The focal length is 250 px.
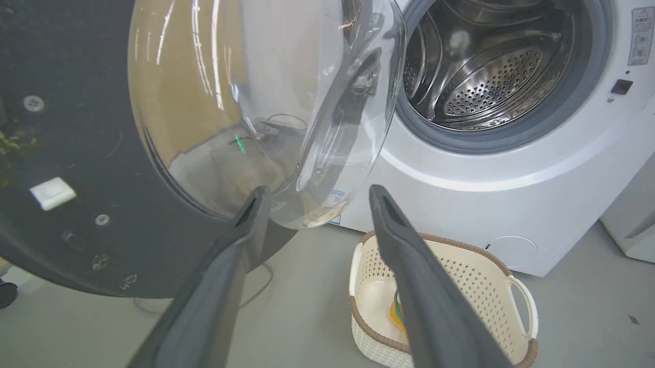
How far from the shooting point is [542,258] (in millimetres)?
564

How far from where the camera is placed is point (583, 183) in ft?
1.457

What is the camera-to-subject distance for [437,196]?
1.830 feet

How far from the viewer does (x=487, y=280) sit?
0.500 m

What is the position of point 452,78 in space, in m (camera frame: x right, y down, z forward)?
(0.391, -0.299, 0.752)

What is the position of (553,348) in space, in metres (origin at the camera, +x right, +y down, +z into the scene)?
(0.480, 0.361, 0.486)

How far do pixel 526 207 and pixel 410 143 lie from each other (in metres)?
0.276

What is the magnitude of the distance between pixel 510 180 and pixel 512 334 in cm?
28.4

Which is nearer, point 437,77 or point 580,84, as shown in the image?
point 580,84

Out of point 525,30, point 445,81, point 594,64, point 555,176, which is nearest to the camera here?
point 594,64

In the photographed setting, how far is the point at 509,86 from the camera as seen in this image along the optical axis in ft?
2.163

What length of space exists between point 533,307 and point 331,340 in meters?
0.367

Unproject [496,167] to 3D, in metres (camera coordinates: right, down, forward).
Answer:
(0.350, -0.018, 0.500)

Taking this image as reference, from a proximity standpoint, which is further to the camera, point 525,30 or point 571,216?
point 525,30

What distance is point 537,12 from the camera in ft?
1.786

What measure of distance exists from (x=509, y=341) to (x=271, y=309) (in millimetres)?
456

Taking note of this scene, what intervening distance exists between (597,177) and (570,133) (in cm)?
10.1

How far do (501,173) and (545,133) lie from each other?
4.12 inches

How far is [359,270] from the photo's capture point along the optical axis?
501mm

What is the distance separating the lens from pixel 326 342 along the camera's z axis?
49.8 cm

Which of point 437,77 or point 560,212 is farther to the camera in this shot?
point 437,77

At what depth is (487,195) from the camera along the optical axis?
519 mm

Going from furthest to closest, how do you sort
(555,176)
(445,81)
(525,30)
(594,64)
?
(445,81) → (525,30) → (555,176) → (594,64)
